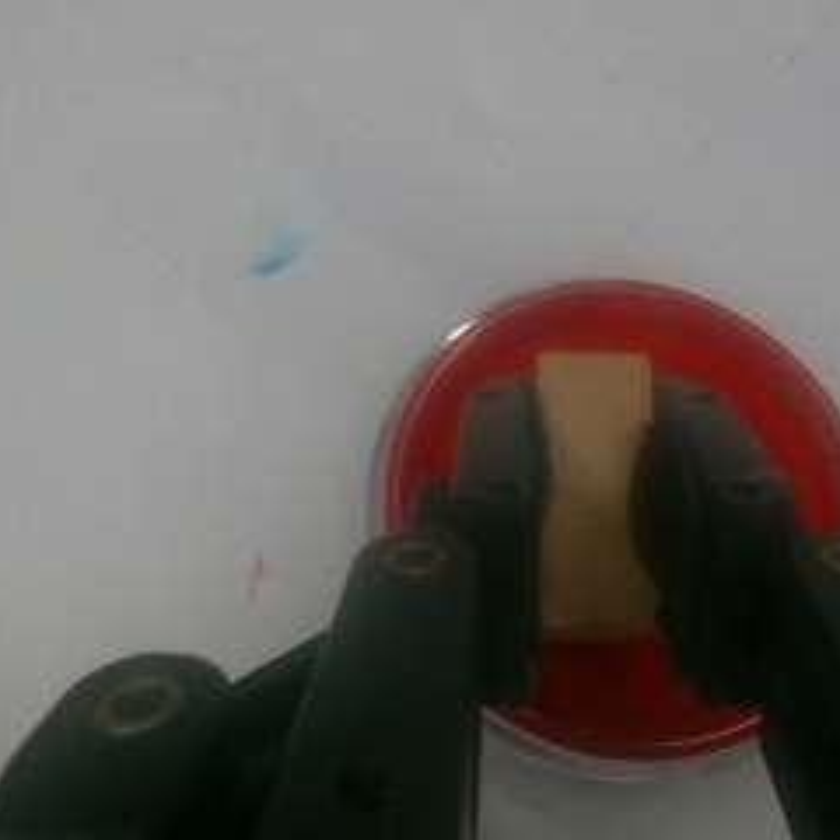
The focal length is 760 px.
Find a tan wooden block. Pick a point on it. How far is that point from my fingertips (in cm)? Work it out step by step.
Where the fingertips would meet: pixel (586, 478), depth ≈ 11.2 cm
Tan wooden block: pixel (593, 488), depth ≈ 9.8 cm
Forward = object depth - fingertip depth = 9.8 - 11.2 = -1.4 cm
Right of the fingertips ≈ 0.0 cm
Down from the fingertips ≈ 0.0 cm
Distance = √(forward² + right² + down²) = √((-1.4)² + 0.0² + 0.0²) = 1.4 cm
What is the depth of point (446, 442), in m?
0.116
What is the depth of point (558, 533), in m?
0.096
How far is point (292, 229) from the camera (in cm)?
14.8
